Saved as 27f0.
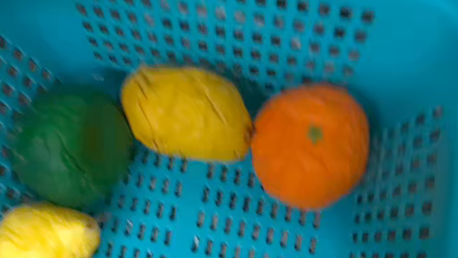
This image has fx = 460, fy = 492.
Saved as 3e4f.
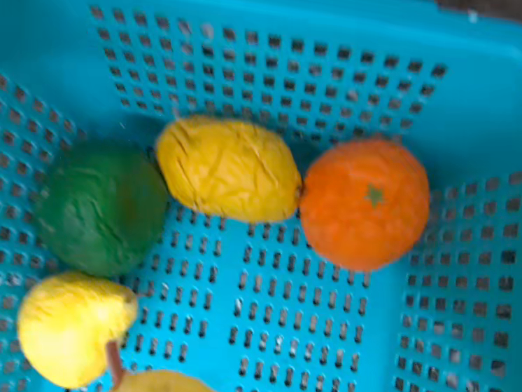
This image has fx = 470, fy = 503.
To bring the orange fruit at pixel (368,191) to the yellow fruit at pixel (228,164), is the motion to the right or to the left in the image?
left
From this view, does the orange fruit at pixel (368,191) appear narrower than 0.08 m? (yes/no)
yes
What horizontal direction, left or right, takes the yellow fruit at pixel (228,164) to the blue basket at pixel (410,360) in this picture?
right
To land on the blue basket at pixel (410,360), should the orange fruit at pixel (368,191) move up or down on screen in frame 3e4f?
down
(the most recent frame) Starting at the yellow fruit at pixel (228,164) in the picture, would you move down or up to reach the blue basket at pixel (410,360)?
down
